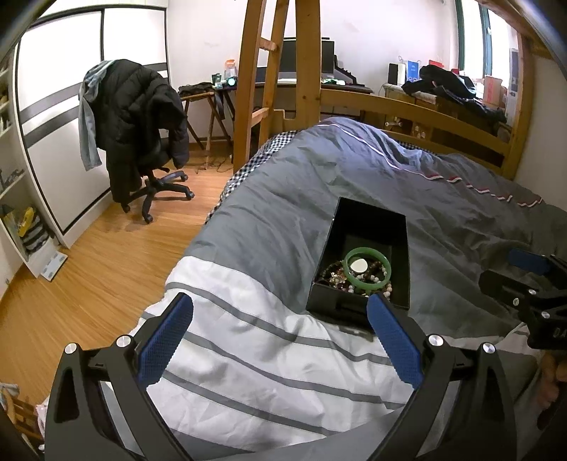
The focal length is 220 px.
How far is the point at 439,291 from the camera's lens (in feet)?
0.876

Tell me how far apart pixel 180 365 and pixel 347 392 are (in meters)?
0.170

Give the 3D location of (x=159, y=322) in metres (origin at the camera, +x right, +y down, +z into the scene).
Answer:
(-0.053, 0.037, 0.079)

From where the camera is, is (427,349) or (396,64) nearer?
(427,349)

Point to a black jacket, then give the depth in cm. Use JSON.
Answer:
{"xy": [138, 121], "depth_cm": 83.6}

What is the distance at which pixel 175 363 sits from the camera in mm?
166

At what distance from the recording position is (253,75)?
18.86 inches

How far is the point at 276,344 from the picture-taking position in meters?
0.214

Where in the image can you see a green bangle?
(369, 268)

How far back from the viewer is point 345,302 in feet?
0.763

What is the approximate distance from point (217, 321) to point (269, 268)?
99mm

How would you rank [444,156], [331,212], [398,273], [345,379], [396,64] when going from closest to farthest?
[345,379]
[398,273]
[331,212]
[444,156]
[396,64]

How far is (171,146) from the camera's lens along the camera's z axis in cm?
115.6

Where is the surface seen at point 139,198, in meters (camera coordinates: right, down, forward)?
(-1.180, -0.314, 1.520)

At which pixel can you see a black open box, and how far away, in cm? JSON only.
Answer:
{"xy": [369, 227], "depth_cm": 35.6}

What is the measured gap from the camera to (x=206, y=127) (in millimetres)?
2053

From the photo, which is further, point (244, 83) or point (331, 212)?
point (244, 83)

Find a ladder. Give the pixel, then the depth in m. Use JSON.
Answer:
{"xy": [269, 78], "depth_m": 0.673}

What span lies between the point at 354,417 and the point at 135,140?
133.4 centimetres

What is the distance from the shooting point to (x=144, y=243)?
3.707 ft

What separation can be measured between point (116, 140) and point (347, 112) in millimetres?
1800
